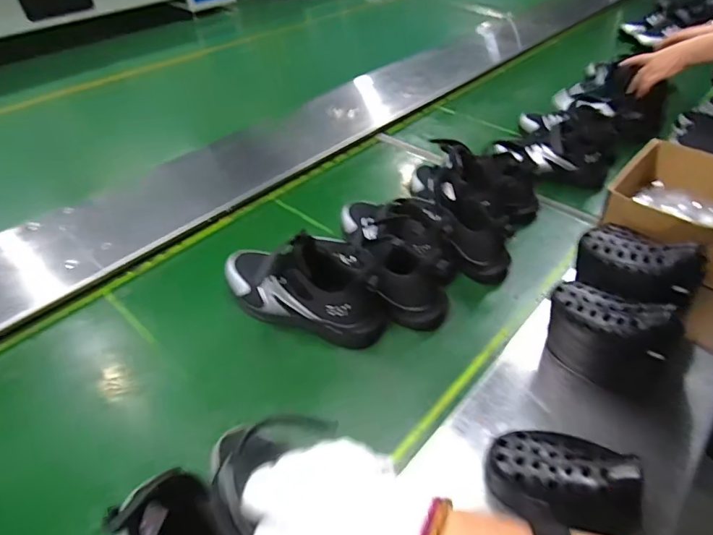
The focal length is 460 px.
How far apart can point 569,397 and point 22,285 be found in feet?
2.793

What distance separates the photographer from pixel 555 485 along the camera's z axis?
409mm

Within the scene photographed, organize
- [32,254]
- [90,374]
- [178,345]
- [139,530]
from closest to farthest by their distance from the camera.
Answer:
1. [139,530]
2. [90,374]
3. [178,345]
4. [32,254]

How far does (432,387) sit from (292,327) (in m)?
0.223

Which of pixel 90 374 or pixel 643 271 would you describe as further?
pixel 90 374

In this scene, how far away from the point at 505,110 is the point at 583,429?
1.051m

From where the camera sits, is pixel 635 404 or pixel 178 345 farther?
pixel 178 345

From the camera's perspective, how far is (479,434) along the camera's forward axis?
510 millimetres

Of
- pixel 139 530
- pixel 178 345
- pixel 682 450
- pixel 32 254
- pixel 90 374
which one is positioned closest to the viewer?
pixel 139 530

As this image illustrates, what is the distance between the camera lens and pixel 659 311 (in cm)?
44.1

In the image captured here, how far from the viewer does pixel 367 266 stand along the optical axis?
63.5 centimetres

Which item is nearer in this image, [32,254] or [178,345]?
[178,345]

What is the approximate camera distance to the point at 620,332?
464mm

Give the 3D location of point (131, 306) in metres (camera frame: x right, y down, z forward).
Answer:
(-0.356, 0.061, 0.773)

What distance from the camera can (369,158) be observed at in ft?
3.416

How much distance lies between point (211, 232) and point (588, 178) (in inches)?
30.09

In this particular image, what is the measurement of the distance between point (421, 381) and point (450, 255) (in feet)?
0.709

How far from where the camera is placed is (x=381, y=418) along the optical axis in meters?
0.582

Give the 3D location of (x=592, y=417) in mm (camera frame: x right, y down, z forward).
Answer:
(278, 176, 521)

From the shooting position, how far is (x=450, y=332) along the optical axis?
0.672 meters

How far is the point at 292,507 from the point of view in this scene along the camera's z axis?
335 mm

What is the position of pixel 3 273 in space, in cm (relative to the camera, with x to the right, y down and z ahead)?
(-57.4, 1.0, 80.9)

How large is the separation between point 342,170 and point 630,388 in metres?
0.713
